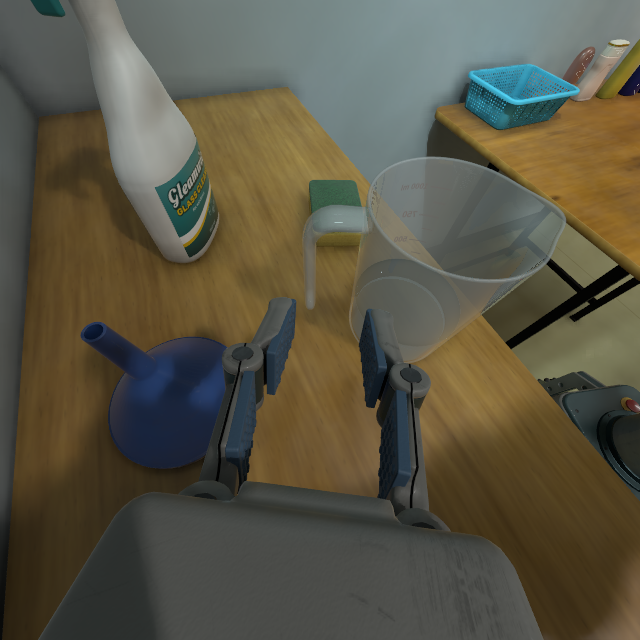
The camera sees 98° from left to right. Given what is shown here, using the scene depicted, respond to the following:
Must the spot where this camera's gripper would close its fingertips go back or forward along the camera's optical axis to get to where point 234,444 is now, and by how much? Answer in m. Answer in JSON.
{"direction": "back", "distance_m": 0.063}

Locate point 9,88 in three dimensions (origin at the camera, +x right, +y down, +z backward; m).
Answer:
(-0.464, -0.346, -0.413)

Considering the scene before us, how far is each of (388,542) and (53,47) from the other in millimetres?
718

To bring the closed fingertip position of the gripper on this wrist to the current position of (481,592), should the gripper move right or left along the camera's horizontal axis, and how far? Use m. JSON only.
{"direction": "right", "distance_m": 0.021}

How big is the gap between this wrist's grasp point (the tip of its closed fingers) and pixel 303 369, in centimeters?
14.1

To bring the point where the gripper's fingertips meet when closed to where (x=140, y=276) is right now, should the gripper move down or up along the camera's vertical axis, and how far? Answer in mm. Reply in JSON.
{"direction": "up", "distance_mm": 59}

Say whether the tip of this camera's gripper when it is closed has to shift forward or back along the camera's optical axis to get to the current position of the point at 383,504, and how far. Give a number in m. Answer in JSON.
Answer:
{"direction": "back", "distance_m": 0.079}

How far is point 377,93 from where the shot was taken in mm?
676

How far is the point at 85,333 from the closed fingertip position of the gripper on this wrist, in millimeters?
125

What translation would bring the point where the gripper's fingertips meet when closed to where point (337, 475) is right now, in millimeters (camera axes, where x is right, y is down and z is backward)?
(11, 118, -90)

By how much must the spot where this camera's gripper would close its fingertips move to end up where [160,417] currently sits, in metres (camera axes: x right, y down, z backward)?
(-0.117, 0.060, -0.061)

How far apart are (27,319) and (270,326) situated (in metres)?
0.318

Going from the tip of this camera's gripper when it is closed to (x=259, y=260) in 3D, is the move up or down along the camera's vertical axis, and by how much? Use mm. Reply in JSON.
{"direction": "up", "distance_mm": 82}

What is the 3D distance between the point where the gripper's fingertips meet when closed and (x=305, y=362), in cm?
14.3

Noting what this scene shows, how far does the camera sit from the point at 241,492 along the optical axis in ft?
0.183

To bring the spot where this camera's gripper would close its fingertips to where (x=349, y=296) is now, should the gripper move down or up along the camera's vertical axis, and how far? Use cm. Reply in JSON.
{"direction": "up", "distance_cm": 3.6}

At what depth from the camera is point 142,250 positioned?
334 millimetres

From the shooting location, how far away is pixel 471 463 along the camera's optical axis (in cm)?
23.6

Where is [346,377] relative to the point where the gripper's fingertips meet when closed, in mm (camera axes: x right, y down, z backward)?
(22, 46, -132)
